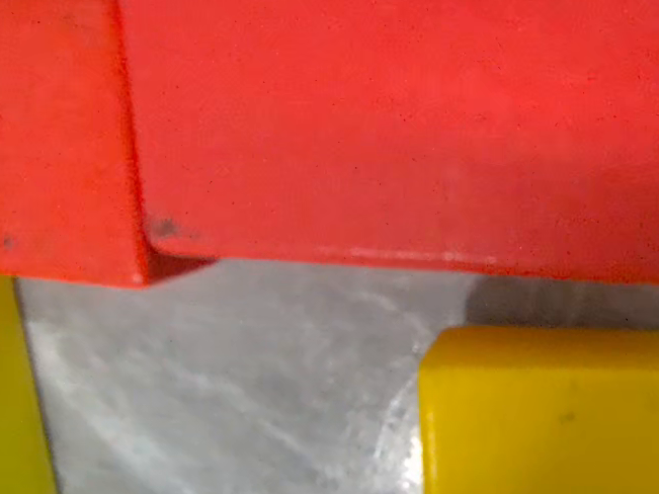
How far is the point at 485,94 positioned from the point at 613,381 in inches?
1.15

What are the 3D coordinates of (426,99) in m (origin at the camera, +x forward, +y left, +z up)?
(0.067, -0.010, 0.013)

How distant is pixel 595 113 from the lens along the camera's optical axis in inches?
2.38

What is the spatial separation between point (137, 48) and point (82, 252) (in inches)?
0.87

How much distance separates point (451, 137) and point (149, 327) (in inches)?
2.16

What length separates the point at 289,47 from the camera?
2.87 inches

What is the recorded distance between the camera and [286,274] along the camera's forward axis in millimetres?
94

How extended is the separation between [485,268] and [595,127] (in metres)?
0.02

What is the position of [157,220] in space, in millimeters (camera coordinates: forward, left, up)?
(82, 17, 2)

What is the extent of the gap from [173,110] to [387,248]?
2.6 cm

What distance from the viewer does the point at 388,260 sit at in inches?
2.82

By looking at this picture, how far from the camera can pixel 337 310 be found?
91mm

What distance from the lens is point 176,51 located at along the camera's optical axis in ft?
0.26

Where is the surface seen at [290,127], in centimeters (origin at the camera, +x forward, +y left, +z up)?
(7.4, 0.3, 1.1)

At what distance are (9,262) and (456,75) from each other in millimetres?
56

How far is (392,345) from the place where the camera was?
0.291 ft

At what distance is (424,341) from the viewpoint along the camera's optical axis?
0.285 feet

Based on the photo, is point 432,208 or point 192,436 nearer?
point 432,208

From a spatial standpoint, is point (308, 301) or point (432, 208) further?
point (308, 301)

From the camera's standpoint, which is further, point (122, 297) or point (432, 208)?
point (122, 297)

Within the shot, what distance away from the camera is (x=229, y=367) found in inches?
3.92
